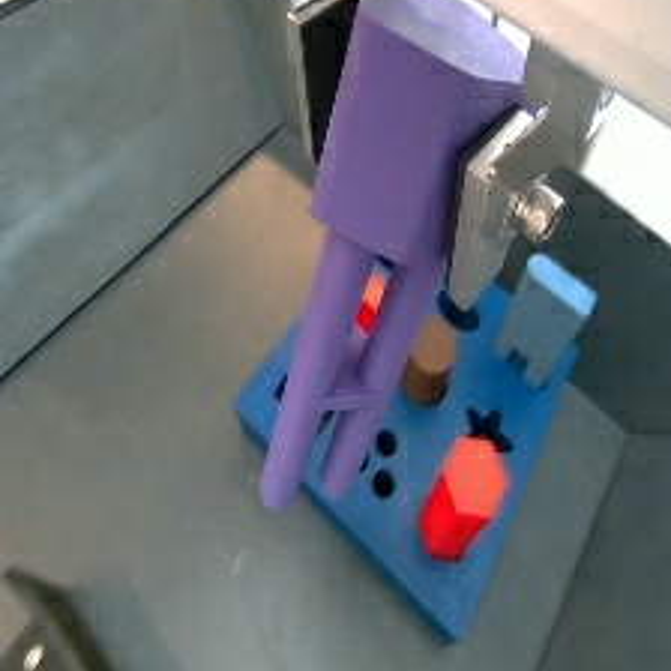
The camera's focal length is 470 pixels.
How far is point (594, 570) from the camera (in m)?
0.400
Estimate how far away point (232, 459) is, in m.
0.432
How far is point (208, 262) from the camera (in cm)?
52.0
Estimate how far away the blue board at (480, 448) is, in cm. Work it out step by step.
Physical span ≈ 23.2 cm
Edges: (368, 555), (573, 361)
Apparent span = √((573 - 368)² + (555 - 361)²) = 282 px
Distance from the camera = focal length · physical span / apparent span = 470 · 23.2 / 282 = 38.7 cm
